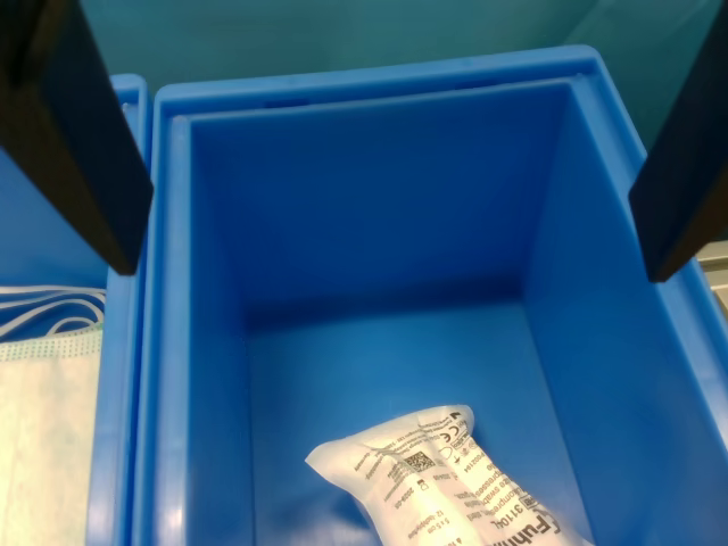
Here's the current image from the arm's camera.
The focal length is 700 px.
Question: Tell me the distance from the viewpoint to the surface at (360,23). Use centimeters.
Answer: ~34.5 centimetres

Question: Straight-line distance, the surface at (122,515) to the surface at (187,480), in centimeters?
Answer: ~1.6 centimetres

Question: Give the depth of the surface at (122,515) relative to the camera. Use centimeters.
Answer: ~15.8 centimetres

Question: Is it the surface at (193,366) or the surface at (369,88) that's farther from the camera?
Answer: the surface at (369,88)

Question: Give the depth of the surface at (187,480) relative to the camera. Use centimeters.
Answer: ~16.7 centimetres

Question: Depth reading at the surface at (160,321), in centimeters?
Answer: ~18.8 centimetres

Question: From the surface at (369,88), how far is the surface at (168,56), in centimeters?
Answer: ~15.7 centimetres

